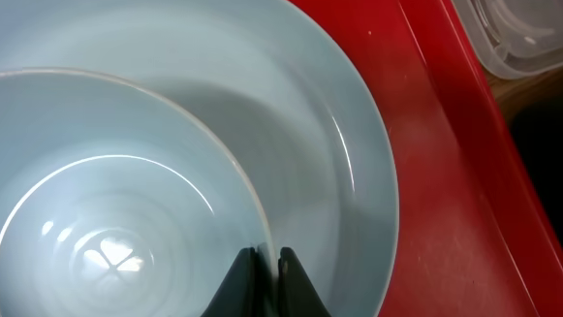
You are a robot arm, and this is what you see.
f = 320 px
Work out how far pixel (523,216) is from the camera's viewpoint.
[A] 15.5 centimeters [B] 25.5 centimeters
A
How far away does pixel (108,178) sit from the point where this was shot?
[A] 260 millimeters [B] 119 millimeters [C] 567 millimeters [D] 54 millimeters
B
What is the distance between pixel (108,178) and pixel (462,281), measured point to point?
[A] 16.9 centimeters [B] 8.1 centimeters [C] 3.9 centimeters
A
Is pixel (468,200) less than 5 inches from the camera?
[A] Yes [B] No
B
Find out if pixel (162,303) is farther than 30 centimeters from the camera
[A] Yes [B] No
B
